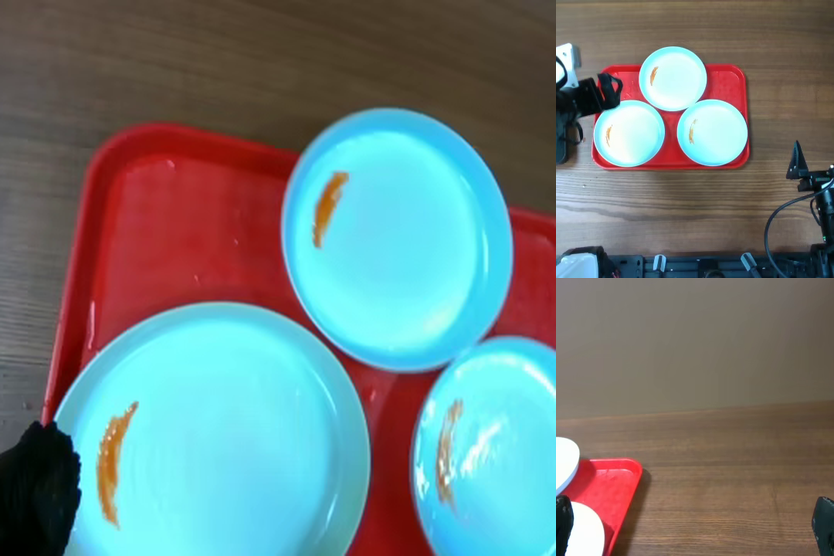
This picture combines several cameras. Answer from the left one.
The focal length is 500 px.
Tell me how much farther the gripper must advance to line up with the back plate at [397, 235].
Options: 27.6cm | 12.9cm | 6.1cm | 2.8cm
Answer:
27.6cm
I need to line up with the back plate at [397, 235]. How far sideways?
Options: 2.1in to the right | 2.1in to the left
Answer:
2.1in to the right
